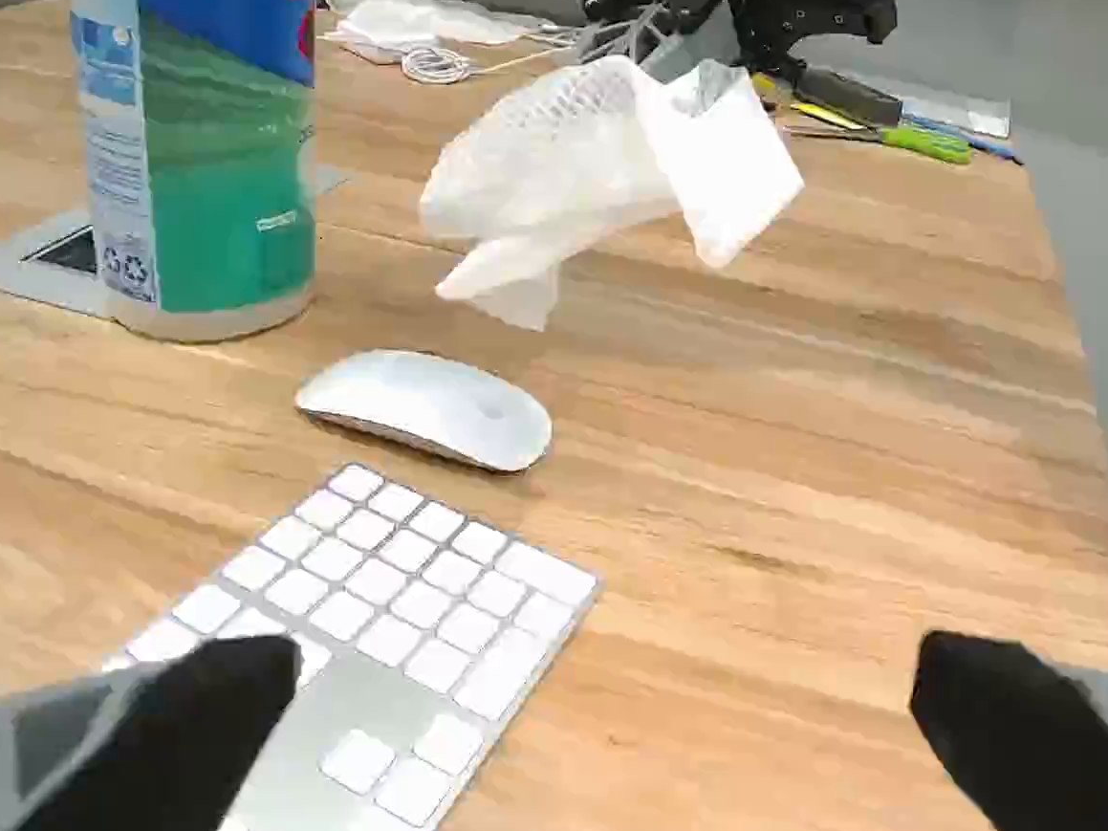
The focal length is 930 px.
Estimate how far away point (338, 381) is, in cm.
40.6
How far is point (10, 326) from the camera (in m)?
0.431
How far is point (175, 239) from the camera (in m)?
0.408
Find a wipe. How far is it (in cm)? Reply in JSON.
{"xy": [605, 184], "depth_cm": 28.9}
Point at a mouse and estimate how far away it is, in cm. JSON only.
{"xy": [428, 408], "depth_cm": 39.3}
